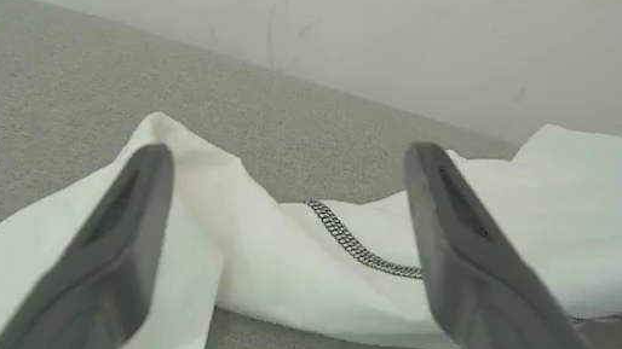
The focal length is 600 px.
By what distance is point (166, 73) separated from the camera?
1.356ft

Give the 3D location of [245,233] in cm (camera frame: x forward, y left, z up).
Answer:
(24.6, 2.6, -2.3)

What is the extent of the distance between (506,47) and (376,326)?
0.411m

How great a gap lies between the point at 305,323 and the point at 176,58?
26.3 centimetres

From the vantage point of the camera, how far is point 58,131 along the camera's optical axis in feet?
1.055

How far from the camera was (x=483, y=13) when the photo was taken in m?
0.554

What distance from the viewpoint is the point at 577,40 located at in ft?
1.831

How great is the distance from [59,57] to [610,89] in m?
0.504

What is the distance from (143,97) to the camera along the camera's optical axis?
1.225 feet

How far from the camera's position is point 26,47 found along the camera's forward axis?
1.299 feet

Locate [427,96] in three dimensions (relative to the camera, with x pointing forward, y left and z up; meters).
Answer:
(0.612, -0.120, 0.081)

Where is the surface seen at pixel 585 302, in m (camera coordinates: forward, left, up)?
(0.233, -0.102, -0.047)

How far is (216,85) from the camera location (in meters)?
0.415

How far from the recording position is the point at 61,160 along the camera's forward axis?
30.1 cm

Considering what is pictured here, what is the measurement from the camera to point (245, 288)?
0.242 m

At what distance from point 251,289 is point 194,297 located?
0.024 m
